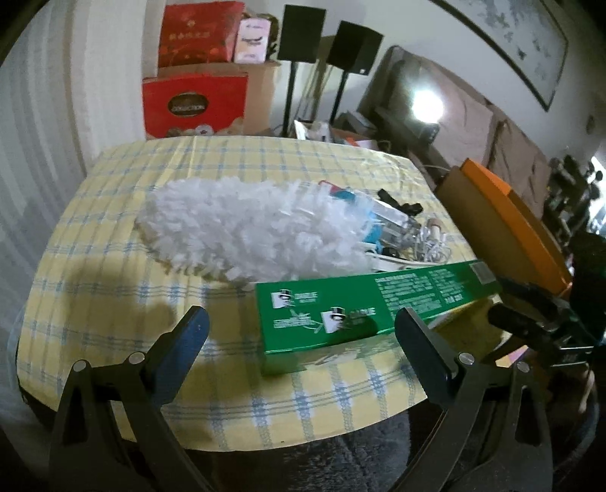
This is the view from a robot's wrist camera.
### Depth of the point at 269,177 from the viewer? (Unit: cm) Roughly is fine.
I'd estimate 29 centimetres.

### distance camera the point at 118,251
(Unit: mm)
I'd estimate 174 millimetres.

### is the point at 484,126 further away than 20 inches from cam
yes

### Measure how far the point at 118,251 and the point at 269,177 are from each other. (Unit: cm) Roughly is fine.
approx 20 centimetres

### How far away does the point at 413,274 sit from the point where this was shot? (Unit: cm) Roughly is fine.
I'd say 15 centimetres.

